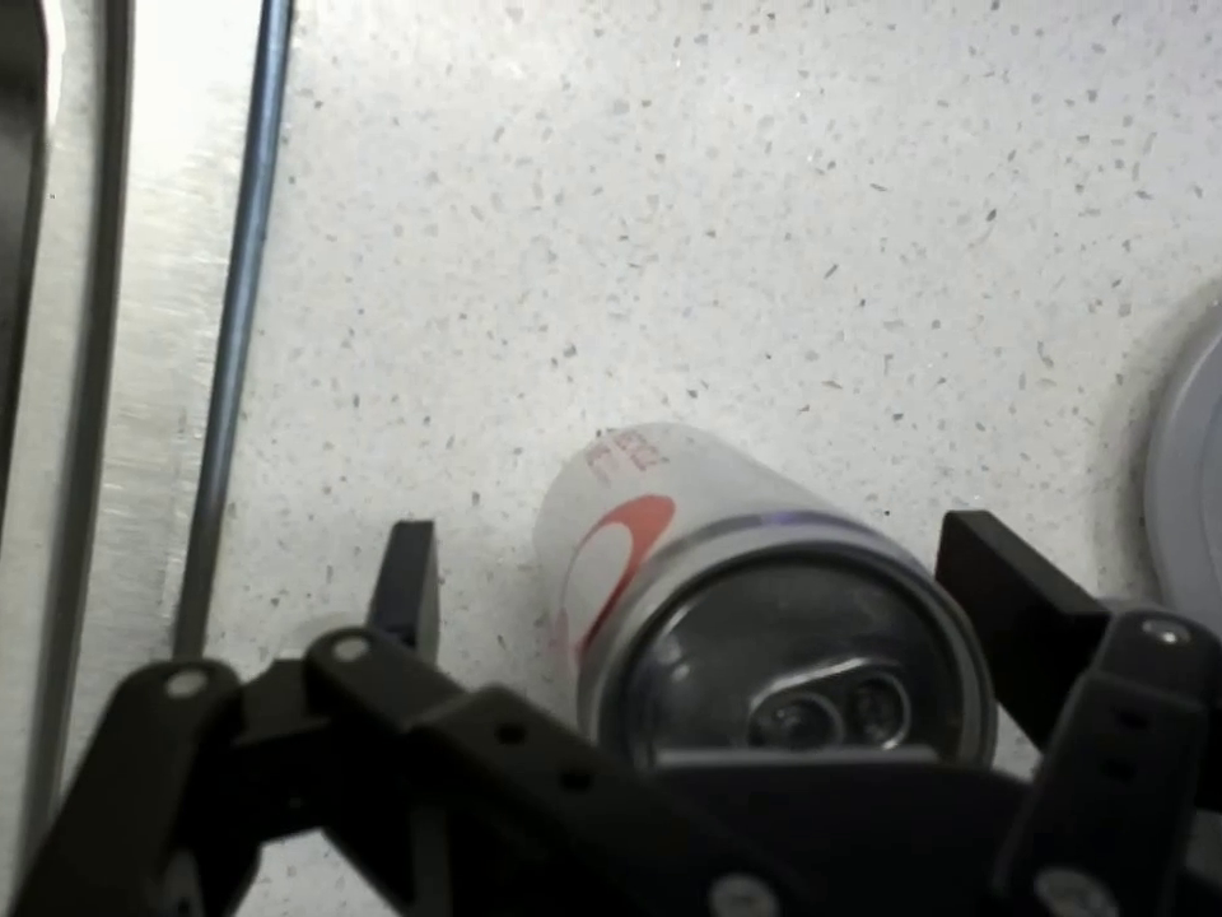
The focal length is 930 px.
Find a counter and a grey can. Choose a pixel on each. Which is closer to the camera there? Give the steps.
Counter: at (504, 255), depth: about 21.5 cm
Grey can: at (760, 611), depth: about 12.6 cm
Compare the depths: 12.6 < 21.5
Answer: grey can
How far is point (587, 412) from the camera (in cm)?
22.2
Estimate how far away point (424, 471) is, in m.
0.222
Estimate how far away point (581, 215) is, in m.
0.215
